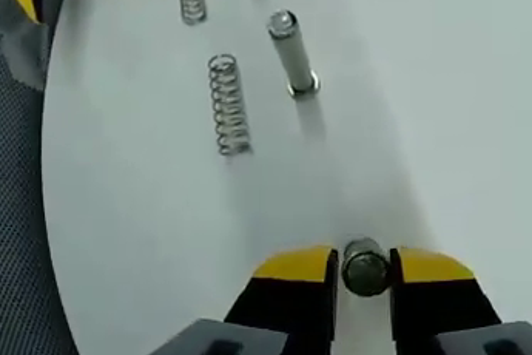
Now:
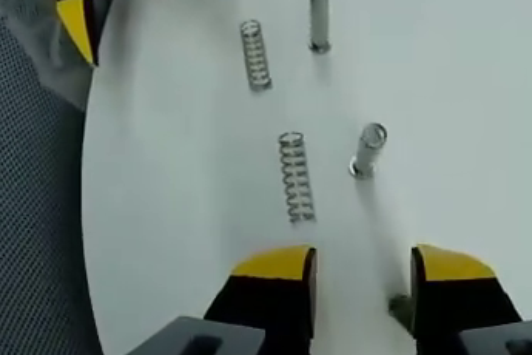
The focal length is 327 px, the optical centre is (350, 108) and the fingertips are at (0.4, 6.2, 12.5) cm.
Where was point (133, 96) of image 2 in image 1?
[86, 60]
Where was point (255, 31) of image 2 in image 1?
out of view
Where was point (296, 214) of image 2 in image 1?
[230, 146]
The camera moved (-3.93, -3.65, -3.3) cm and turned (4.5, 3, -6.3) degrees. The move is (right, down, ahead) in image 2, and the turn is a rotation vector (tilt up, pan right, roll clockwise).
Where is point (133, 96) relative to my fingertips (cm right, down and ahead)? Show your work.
Match in image 1: (86, 60)
Lens distortion: too large to triangulate
Depth ≈ 20.7 cm
Right of the camera ≈ -16.3 cm
Down from the camera ≈ -0.9 cm
Offset = (right, down, depth) - fingertips = (-16.3, -0.9, 20.7) - (0.4, 6.2, 12.5) = (-16.7, -7.1, 8.2) cm
Would closing now pinch that exact spot? no
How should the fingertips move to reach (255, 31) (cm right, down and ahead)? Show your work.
Match in image 1: out of view, so can't triangulate
Depth ≈ 23.1 cm
Right of the camera ≈ -7.0 cm
Down from the camera ≈ -5.7 cm
Offset = (right, down, depth) - fingertips = (-7.0, -5.7, 23.1) - (0.4, 6.2, 12.5) = (-7.4, -11.9, 10.6) cm
Would closing now pinch that exact spot? no
